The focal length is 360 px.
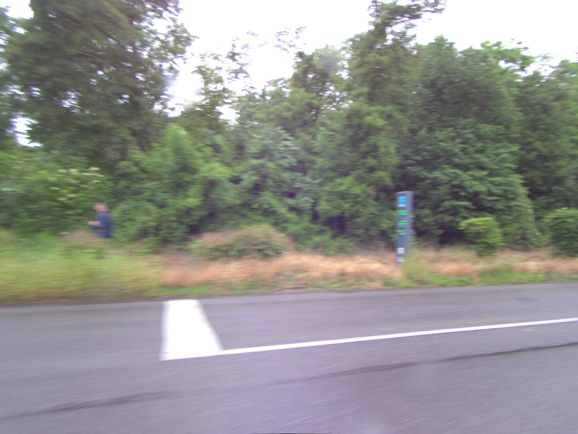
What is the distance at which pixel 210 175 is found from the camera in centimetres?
1255

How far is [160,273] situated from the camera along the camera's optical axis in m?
7.24

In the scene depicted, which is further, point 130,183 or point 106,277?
point 130,183

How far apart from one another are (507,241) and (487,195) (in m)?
2.86

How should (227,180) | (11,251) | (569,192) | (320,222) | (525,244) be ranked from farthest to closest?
(569,192) > (525,244) > (320,222) > (227,180) > (11,251)

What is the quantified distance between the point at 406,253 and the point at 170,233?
27.9ft

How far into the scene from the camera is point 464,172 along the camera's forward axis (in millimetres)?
16211

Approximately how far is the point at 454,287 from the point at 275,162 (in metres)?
9.15

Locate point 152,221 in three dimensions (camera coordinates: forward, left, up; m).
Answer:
(13.15, 5.02, -0.18)

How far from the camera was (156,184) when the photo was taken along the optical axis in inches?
559

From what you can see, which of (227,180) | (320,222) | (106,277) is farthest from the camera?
(320,222)

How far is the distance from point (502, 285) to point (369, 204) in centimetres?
623

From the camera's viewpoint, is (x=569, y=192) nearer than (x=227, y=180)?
No

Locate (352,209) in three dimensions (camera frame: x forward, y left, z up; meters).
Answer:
(14.88, -2.67, 0.28)

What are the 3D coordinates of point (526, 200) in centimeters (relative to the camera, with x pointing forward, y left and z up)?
(2082, -1399, 95)

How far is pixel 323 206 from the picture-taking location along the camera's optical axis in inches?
569

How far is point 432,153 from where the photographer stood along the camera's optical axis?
19081 mm

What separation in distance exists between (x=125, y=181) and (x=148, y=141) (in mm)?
5373

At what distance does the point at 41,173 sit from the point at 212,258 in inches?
346

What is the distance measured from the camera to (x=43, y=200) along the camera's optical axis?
43.5 ft

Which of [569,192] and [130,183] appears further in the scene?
[569,192]

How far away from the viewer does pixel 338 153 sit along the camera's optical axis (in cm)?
1645

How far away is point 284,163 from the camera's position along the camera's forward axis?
54.1 feet
